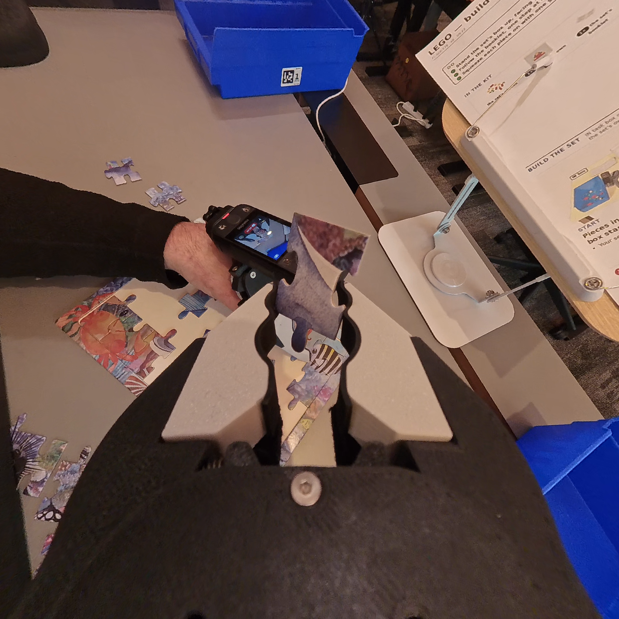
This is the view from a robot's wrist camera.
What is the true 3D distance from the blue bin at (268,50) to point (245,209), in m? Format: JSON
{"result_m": 0.412}
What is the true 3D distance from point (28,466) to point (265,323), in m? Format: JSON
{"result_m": 0.323}
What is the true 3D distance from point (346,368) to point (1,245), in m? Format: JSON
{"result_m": 0.337}
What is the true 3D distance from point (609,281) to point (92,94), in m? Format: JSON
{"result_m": 0.732}
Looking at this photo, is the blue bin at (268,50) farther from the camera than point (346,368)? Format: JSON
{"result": true}
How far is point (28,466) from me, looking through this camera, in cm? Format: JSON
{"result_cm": 24.6}
